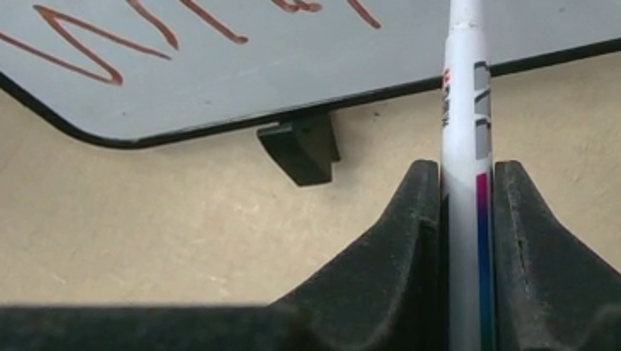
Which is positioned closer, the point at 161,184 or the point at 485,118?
the point at 485,118

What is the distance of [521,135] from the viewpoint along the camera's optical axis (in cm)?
25.3

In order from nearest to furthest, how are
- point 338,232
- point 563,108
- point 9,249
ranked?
point 563,108 → point 338,232 → point 9,249

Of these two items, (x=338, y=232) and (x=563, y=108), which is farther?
(x=338, y=232)

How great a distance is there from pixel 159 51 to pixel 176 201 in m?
0.085

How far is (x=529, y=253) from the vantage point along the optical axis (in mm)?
93

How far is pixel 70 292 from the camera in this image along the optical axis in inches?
12.74

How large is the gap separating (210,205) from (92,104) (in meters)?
0.061

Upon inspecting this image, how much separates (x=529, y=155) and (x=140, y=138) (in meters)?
0.136

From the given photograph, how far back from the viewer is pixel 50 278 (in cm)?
32.6

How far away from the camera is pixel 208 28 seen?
220 millimetres

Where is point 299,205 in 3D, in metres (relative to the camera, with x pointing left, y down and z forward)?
(0.003, 0.011, 0.286)

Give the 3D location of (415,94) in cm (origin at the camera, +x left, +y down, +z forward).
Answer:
(-3.8, -2.9, 26.5)

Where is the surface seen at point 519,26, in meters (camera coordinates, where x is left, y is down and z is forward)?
(-0.060, -0.043, 0.205)

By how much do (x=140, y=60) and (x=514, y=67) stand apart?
0.371ft

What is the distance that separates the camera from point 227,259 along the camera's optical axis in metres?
0.299

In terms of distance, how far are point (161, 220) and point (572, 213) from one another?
15.6 centimetres

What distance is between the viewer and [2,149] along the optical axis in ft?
1.069

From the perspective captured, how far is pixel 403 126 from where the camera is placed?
0.268 meters

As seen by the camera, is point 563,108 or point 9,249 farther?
point 9,249

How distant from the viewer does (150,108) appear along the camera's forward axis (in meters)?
0.258

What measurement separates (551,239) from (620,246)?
167 millimetres

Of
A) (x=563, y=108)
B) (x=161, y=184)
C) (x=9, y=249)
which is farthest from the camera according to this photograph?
(x=9, y=249)
